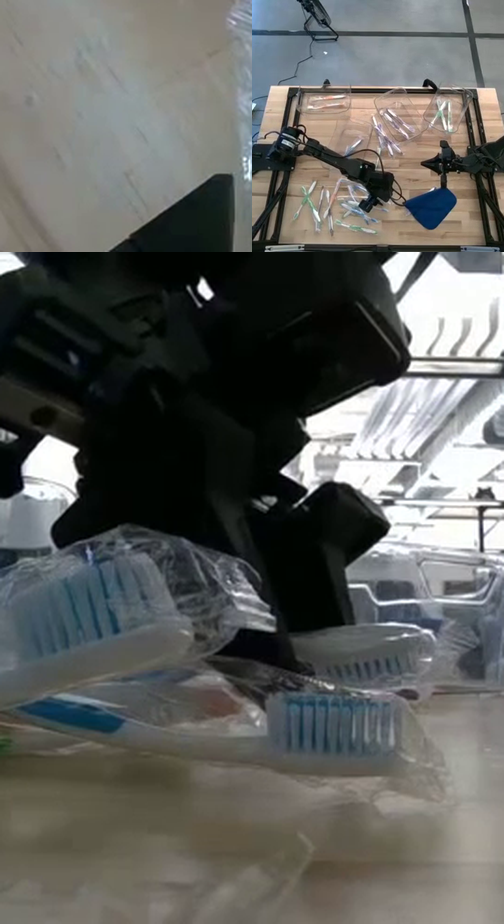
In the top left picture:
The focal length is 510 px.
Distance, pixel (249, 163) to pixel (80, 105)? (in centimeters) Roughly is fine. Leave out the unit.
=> 4
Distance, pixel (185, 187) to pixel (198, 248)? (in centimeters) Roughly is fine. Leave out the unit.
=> 5
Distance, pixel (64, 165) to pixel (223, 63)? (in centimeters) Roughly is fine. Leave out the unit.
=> 5
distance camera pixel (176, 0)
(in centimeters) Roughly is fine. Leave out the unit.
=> 14
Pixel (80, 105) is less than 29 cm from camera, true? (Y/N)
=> Y
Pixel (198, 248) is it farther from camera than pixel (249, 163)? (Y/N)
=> N
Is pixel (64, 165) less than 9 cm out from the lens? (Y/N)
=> N
